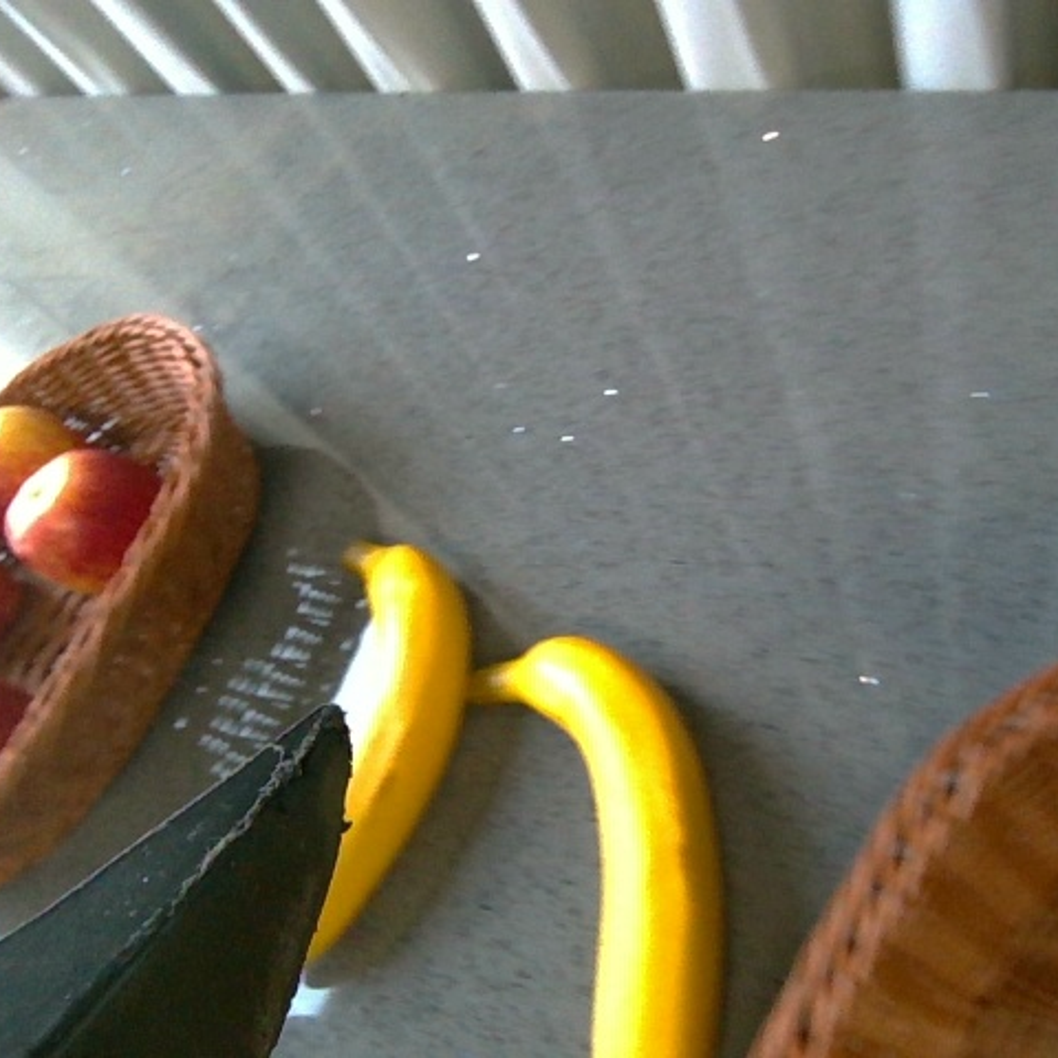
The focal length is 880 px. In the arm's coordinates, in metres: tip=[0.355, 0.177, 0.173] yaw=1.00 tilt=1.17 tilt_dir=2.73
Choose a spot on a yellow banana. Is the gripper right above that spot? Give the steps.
Yellow banana: pixel (664, 931)
Going straight down, the gripper lands at: (866, 952)
Gap right in the image ≈ -0.059 m
Gap up in the image ≈ 0.013 m
Image right, in the arm's axes = (cos(yaw), sin(yaw)) = (cos(1.00), sin(1.00)) = (0.540, 0.841)
Image up, in the arm's axes = (-sin(yaw), cos(yaw)) = (-0.841, 0.540)
Move = gap right · image right + gap up · image up = -0.059 · (0.540, 0.841) + 0.013 · (-0.841, 0.540) = (-0.043, -0.043) m
New position = tip + move = (0.355, 0.177) + (-0.043, -0.043) = (0.312, 0.134) m
Length of the move = √((-0.043)² + (-0.043)²) = 0.061 m
Lined up (within 0.02 m)? 0.061 ≥ 0.02, so no
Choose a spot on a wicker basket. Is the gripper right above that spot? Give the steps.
Wicker basket: pixel (95, 660)
Going straight down, the gripper lands at: (866, 952)
Gap right in the image ≈ -0.286 m
Gap up in the image ≈ 0.117 m
Image right, in the arm's axes = (cos(yaw), sin(yaw)) = (cos(1.00), sin(1.00)) = (0.540, 0.841)
Image up, in the arm's axes = (-sin(yaw), cos(yaw)) = (-0.841, 0.540)
Move = gap right · image right + gap up · image up = -0.286 · (0.540, 0.841) + 0.117 · (-0.841, 0.540) = (-0.253, -0.177) m
New position = tip + move = (0.355, 0.177) + (-0.253, -0.177) = (0.102, 0.000) m
Length of the move = √((-0.253)² + (-0.177)²) = 0.309 m
Lined up (within 0.02 m)? 0.309 ≥ 0.02, so no
